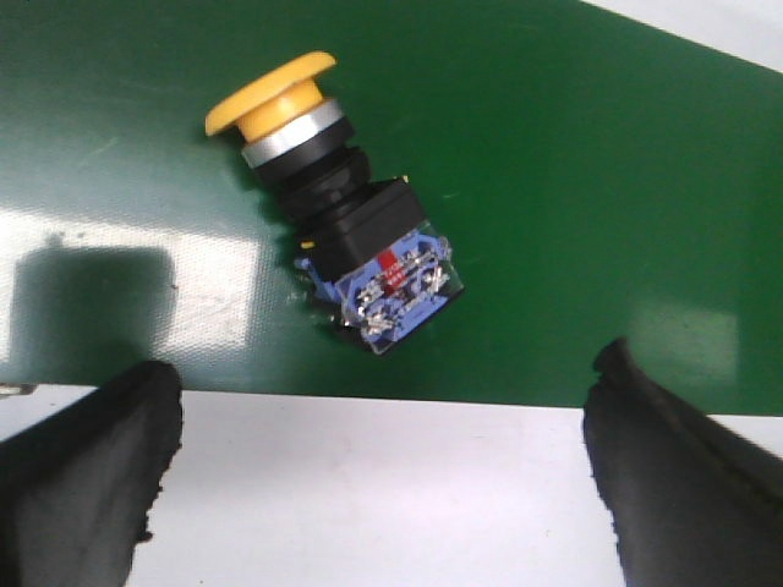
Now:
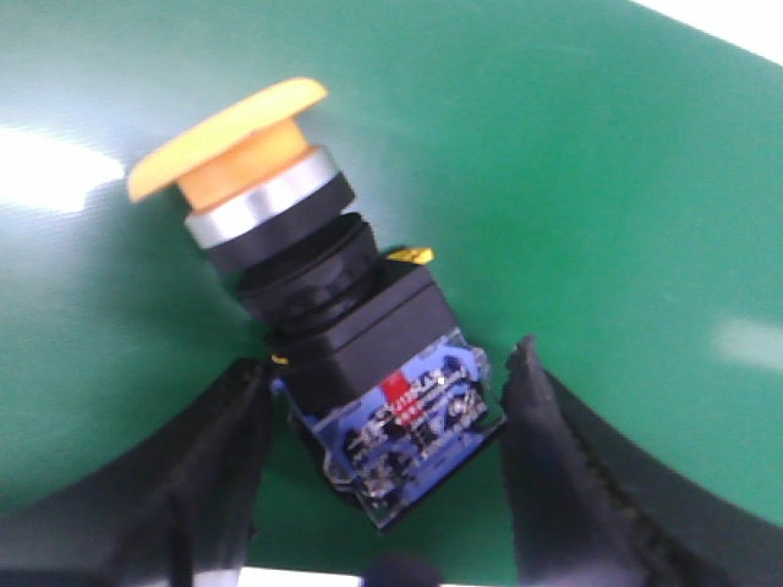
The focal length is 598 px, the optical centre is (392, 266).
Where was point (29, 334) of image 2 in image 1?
out of view
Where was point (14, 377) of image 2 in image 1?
out of view
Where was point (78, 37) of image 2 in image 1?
out of view
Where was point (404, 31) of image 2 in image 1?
out of view
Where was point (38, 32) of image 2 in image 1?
out of view
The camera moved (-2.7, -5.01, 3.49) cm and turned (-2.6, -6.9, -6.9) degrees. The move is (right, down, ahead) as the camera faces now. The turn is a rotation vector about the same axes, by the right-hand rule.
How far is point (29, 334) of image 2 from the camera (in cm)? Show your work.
In image 1: out of view, so can't triangulate
Estimated depth ≈ 12.0 cm
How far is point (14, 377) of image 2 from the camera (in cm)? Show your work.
In image 1: out of view, so can't triangulate
Estimated depth ≈ 12.0 cm
